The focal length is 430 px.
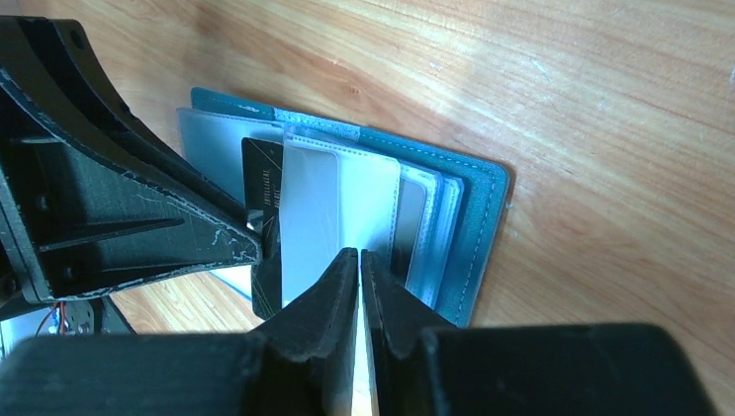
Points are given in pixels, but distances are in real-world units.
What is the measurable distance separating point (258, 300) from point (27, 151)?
0.105m

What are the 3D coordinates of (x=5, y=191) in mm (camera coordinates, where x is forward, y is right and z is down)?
(141, -122, -6)

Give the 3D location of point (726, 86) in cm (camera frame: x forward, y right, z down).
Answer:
(9.3, 7.9, -2.7)

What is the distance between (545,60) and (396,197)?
5.9cm

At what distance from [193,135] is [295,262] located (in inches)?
3.29

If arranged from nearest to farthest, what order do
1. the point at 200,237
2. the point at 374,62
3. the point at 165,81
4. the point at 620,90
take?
the point at 620,90 → the point at 374,62 → the point at 200,237 → the point at 165,81

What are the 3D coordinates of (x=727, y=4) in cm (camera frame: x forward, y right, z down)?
(9.1, 7.7, -4.4)

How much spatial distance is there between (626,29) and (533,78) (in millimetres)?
24

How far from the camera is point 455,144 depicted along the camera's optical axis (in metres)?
0.137

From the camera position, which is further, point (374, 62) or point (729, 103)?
point (374, 62)

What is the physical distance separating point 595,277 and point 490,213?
0.110ft

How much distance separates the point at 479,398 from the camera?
3.1 cm

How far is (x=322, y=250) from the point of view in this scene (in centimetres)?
16.5

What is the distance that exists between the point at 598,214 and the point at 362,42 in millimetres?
97

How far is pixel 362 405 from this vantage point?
0.618ft

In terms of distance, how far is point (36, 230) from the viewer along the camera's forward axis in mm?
151

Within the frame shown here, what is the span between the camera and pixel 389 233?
5.71 inches

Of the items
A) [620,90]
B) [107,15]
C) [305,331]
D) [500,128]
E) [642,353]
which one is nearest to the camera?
[642,353]

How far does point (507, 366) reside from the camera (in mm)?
32

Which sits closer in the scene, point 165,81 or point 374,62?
point 374,62

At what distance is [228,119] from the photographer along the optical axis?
0.604 ft

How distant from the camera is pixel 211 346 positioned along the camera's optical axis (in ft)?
0.110

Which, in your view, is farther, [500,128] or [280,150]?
[280,150]
